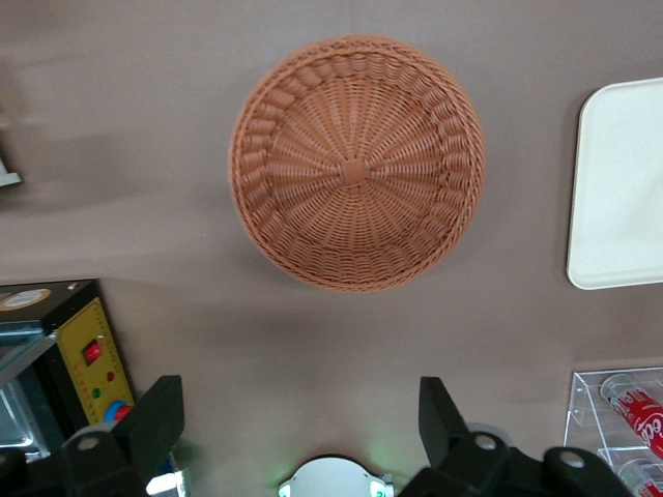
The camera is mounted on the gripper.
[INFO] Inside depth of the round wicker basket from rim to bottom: 46 mm
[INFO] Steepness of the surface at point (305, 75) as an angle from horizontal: 61°
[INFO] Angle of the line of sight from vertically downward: 21°
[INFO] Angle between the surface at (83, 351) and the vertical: 1°
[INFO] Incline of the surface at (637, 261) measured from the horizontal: 0°
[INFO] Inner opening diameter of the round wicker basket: 272 mm
